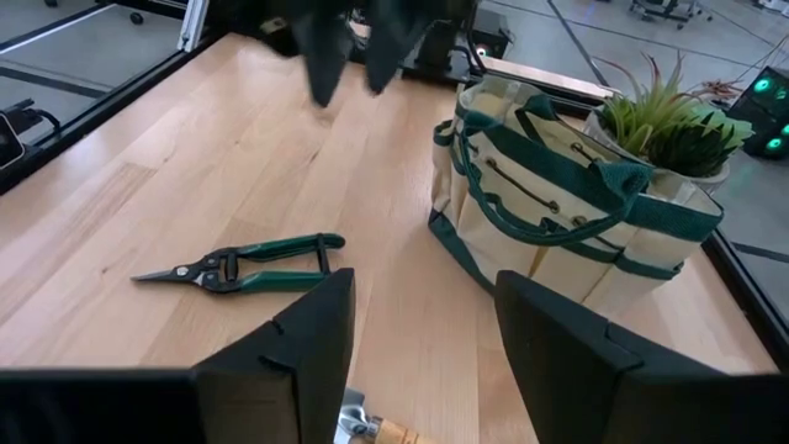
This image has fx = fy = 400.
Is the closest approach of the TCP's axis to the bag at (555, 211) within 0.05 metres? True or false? False
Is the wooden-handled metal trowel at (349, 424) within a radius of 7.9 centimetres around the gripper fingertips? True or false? False
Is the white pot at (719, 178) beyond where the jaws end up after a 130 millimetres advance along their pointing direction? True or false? True
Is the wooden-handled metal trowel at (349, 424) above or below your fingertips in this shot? Below
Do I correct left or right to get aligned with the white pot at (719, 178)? Right
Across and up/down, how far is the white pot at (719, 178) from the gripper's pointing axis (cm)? 26.7 centimetres to the right / 2.8 centimetres down
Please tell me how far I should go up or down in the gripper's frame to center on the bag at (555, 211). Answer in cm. 3.3 centimetres down
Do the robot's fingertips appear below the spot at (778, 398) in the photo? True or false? False
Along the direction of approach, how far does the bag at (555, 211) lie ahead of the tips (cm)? Approximately 16.2 centimetres
